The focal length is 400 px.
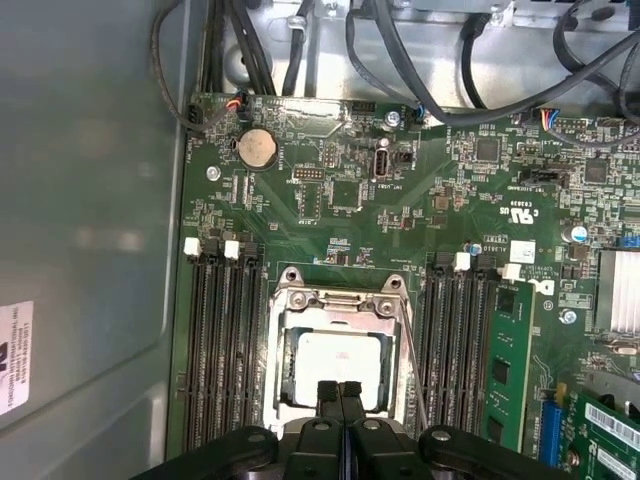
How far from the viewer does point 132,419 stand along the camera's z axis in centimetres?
18.6

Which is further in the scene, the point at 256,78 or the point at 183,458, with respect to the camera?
the point at 256,78

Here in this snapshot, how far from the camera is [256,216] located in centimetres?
21.5

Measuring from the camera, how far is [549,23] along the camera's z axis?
8.85 inches

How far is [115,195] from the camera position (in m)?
0.155

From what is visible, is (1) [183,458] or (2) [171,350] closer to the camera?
(1) [183,458]

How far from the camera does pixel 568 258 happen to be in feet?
0.687

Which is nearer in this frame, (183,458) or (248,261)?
(183,458)

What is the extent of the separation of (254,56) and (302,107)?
4.3cm

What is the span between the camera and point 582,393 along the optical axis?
7.42 inches

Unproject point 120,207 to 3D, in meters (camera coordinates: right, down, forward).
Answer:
(-0.080, -0.015, 0.159)

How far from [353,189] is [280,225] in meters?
0.044

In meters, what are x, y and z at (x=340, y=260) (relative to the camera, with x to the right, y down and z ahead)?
(0.012, 0.009, 0.213)

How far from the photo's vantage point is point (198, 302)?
212mm

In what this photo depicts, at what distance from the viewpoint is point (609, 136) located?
0.209 m

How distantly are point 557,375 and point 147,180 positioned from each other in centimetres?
23.1

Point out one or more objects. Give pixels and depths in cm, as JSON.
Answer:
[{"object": "green motherboard", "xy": [330, 191], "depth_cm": 21.3}, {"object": "cpu cover", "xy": [340, 301], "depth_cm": 20.8}]

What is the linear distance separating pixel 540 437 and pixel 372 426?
15.2 centimetres
